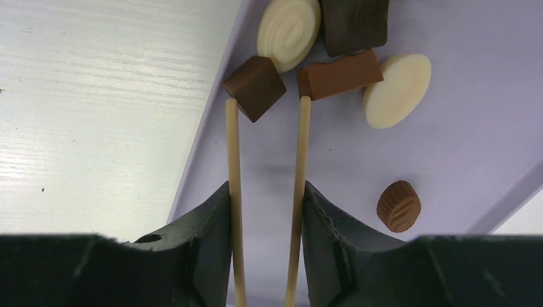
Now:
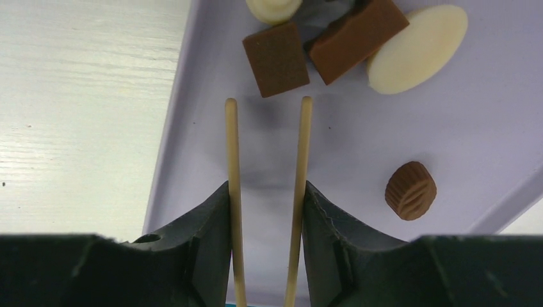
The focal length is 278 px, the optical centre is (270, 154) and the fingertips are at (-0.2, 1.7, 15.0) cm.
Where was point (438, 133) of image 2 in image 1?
[422, 157]
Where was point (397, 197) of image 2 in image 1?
[387, 212]
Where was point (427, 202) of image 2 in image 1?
[413, 217]
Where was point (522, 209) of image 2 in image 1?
[499, 222]
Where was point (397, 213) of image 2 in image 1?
[387, 226]
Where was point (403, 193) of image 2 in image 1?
[392, 208]
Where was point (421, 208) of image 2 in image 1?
[408, 221]
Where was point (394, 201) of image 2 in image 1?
[385, 214]
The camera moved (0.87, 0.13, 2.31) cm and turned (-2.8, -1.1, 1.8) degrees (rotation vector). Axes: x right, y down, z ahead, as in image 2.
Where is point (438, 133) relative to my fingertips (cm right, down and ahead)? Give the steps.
In image 1: (422, 157)
Lens distortion: small
With the camera's turn undone = (422, 157) rotated by (2.8, 1.1, -1.8) degrees = (429, 138)
Parallax in x = 429 - 438 = -9 px, too small to triangulate
Depth: about 15.0 cm
Right of the camera: about 9.2 cm
Down from the camera: about -1.2 cm
From the fingertips = (right, down, depth) - fingertips = (9.2, -1.2, 15.0) - (-0.2, 1.7, 15.0) = (9.4, -2.9, 0.0) cm
Between the fingers? no
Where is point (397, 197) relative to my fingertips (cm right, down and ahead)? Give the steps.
In image 1: (387, 212)
Lens distortion: small
With the camera's turn undone = (387, 212) rotated by (2.8, 1.1, -1.8) degrees = (394, 195)
Parallax in x = 394 - 397 = -3 px, too small to triangulate
Depth: about 16.1 cm
Right of the camera = (x - centre x) * depth / focal length = (397 - 270) * 16.1 / 278 = 7.4 cm
Down from the camera = (y - centre y) * depth / focal length = (197 - 154) * 16.1 / 278 = 2.5 cm
From the fingertips = (right, down, depth) - fingertips = (7.4, 2.5, 16.1) - (-0.2, 1.7, 15.0) = (7.6, 0.8, 1.1) cm
Between the fingers? no
